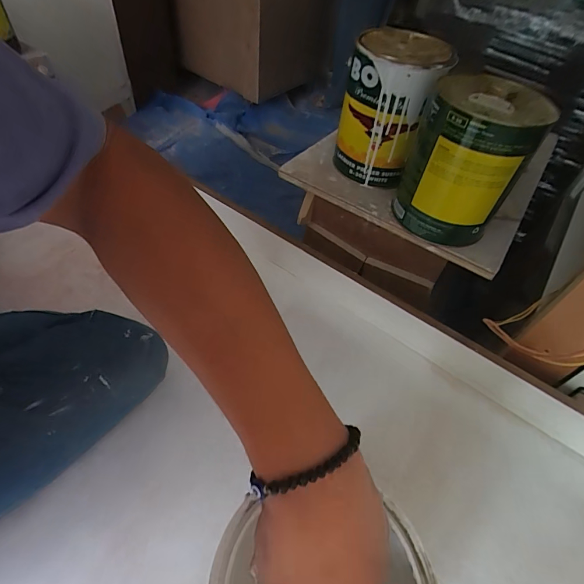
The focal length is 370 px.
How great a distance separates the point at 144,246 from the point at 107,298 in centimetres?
49.1

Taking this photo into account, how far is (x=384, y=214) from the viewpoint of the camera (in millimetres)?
641

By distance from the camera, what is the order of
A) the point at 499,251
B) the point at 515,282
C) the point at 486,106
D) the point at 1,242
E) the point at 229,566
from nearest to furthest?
1. the point at 229,566
2. the point at 486,106
3. the point at 499,251
4. the point at 1,242
5. the point at 515,282

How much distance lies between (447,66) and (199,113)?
1479 millimetres

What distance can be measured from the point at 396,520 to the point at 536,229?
1.13 meters

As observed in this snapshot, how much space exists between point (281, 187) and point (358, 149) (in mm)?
849

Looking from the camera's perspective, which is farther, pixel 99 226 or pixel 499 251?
pixel 499 251

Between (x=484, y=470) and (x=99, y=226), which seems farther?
(x=484, y=470)

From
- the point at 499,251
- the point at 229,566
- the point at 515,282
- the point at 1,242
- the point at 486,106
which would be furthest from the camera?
the point at 515,282

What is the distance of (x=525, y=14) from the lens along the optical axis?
0.81 m

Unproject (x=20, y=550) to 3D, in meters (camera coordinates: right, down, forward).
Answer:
(-0.315, 0.299, 0.424)

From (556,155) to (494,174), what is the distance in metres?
0.71

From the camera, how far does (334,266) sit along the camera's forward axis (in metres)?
0.65

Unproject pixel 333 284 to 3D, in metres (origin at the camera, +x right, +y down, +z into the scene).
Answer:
(0.075, -0.013, 0.655)

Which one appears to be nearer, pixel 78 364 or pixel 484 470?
pixel 78 364

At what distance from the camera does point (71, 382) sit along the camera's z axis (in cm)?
42.0

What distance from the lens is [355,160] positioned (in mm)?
665

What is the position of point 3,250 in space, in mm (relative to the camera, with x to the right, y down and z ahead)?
(-572, -83, 726)

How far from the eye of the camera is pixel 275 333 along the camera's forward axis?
219 mm

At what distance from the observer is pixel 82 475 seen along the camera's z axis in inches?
18.79

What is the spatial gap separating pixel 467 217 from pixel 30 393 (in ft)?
2.03

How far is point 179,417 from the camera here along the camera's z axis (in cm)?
52.3

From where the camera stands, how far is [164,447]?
0.51 meters
